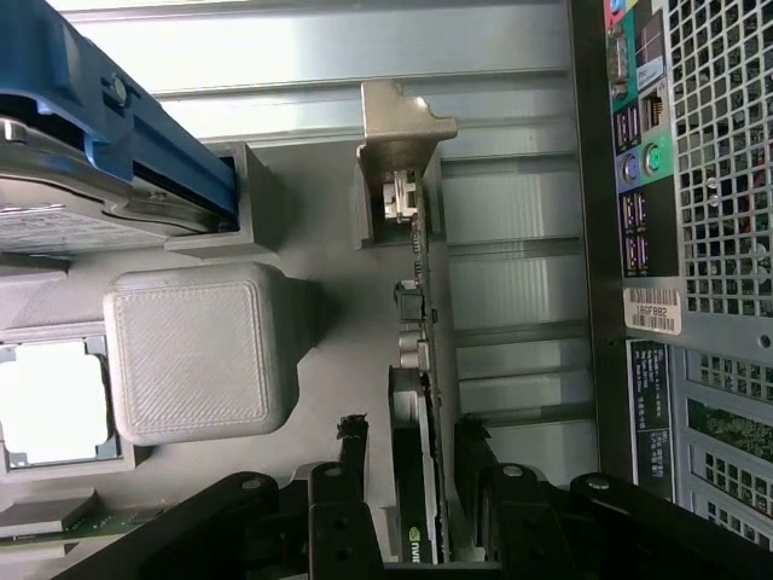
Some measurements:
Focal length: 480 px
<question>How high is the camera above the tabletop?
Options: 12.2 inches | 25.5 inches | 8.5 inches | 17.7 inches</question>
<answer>8.5 inches</answer>
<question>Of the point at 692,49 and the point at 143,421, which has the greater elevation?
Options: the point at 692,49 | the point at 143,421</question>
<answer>the point at 143,421</answer>
